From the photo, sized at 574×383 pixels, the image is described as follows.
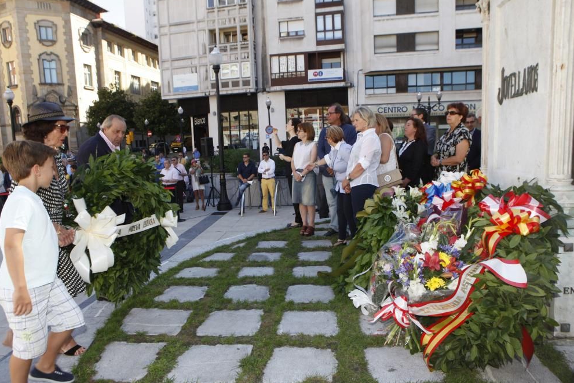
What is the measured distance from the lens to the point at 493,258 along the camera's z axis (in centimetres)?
285

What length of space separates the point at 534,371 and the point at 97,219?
3.45 m

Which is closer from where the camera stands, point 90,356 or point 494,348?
point 494,348

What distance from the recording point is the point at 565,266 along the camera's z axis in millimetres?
3309

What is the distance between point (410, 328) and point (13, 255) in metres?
2.58

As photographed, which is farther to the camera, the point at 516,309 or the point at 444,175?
the point at 444,175

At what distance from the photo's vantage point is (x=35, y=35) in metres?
41.4

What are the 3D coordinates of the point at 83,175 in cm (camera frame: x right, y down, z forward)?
(-180, -14, 387)

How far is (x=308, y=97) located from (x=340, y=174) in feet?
90.1

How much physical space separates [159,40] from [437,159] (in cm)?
3382

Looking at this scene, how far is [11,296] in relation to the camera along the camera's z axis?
8.82 feet

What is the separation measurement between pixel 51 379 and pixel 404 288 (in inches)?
99.6

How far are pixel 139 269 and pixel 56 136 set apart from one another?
4.59 ft

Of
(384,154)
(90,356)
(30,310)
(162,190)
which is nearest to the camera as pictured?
(30,310)

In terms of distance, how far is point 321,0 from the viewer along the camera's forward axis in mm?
32108

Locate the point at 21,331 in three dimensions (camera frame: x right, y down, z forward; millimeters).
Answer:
(-1627, 860, 2697)

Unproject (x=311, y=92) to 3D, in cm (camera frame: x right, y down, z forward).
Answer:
(187, -744, 3302)

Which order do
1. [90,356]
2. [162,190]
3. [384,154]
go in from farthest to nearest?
[384,154] > [162,190] > [90,356]

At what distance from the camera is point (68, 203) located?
3718 mm

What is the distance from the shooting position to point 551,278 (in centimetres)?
276

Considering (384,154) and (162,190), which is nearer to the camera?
(162,190)

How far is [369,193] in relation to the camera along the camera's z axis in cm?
545

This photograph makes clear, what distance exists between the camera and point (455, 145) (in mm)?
5497
